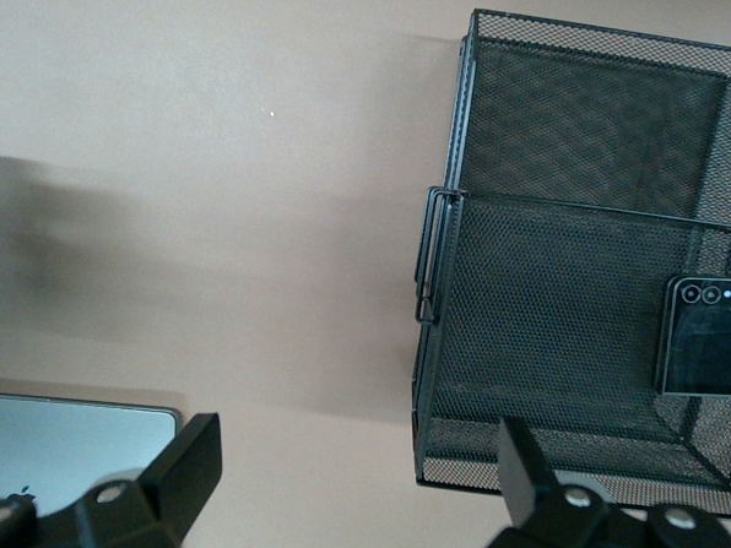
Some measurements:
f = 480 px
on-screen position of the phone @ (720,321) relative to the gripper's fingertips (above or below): Above
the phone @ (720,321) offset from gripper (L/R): Right by 23 cm
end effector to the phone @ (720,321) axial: 15 cm
